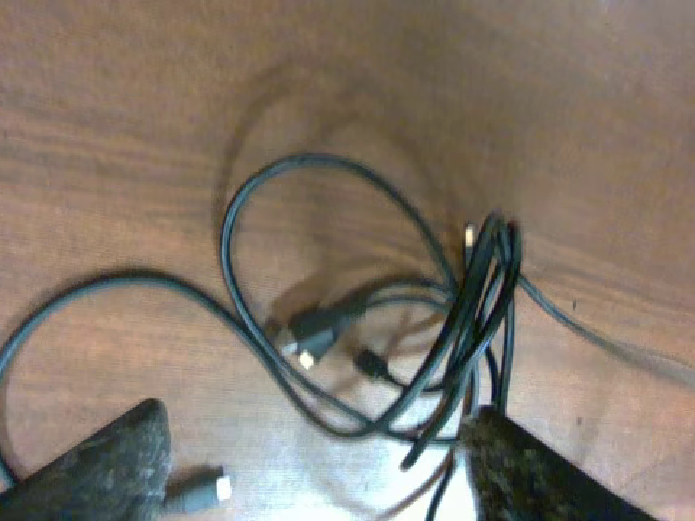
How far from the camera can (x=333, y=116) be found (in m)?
0.27

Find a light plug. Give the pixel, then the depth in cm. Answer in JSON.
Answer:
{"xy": [207, 489], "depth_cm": 25.6}

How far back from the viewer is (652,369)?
1.386 ft

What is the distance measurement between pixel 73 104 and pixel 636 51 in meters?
0.41

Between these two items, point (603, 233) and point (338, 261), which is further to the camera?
point (603, 233)

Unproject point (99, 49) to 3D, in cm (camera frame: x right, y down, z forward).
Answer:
(-11.9, -10.1, 21.9)

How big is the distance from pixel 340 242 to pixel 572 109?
213mm

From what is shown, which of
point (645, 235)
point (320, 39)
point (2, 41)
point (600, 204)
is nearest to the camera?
point (2, 41)

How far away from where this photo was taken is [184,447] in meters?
0.25

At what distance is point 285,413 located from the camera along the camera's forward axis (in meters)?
0.27

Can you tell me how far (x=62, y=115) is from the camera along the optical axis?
0.21 m

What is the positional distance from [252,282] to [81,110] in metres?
0.12

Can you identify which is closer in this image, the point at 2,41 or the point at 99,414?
the point at 2,41

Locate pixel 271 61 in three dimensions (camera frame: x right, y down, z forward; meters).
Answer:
(-0.042, -0.109, 0.255)

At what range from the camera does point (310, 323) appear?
27.5cm

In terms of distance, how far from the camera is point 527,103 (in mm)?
337

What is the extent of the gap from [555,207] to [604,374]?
151mm

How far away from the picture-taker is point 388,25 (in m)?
0.28
